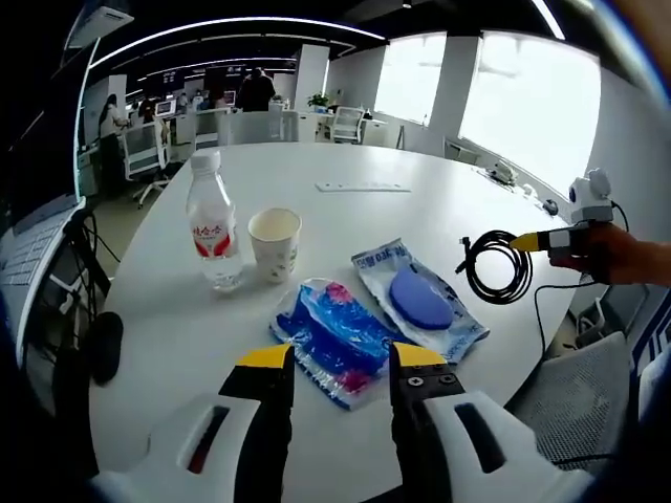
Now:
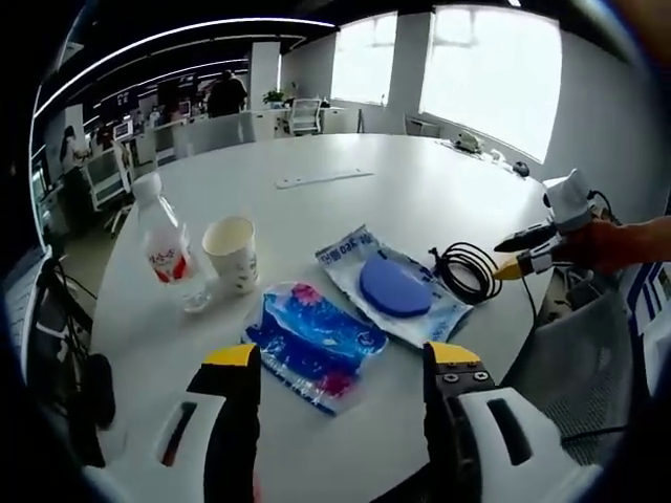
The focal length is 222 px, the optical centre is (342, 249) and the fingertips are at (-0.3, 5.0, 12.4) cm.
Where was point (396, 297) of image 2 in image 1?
[422, 309]
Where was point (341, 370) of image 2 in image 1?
[362, 369]
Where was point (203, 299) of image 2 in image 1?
[235, 281]
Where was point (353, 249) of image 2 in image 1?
[388, 258]
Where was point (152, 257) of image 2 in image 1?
[197, 229]
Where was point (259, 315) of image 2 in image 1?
[292, 305]
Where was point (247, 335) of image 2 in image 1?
[277, 322]
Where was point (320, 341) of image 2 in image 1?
[347, 337]
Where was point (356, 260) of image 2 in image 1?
[389, 269]
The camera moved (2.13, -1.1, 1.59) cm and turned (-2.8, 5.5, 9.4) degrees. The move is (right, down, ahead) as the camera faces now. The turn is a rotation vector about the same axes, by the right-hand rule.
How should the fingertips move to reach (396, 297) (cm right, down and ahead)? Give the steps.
Same point in image 1: (422, 309)
Lens distortion: too large to triangulate
Depth ≈ 27.5 cm
Right of the camera ≈ 7.0 cm
Down from the camera ≈ 6.1 cm
From the fingertips = (right, down, depth) - fingertips = (7.0, 6.1, 27.5) - (-0.3, 5.0, 12.4) = (7.3, 1.1, 15.1) cm
Is that point where the fingertips would close? no
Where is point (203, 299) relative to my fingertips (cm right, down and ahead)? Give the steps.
Same point in image 1: (235, 281)
Lens distortion: too large to triangulate
Depth ≈ 23.7 cm
Right of the camera ≈ -17.6 cm
Down from the camera ≈ 6.3 cm
From the fingertips = (right, down, depth) - fingertips = (-17.6, 6.3, 23.7) - (-0.3, 5.0, 12.4) = (-17.3, 1.3, 11.3) cm
Is that point where the fingertips would close? no
